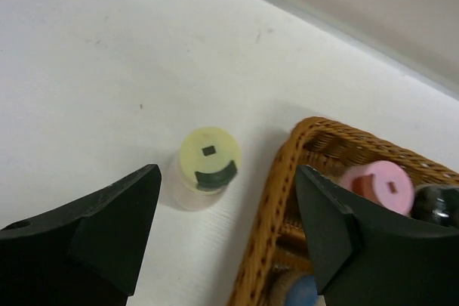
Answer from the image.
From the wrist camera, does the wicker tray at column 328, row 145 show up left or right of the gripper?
The answer is right.

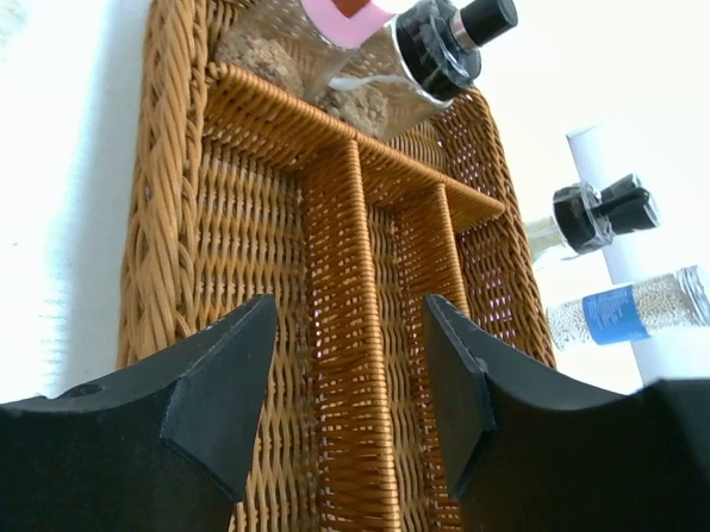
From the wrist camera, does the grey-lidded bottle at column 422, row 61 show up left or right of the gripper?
The answer is right.

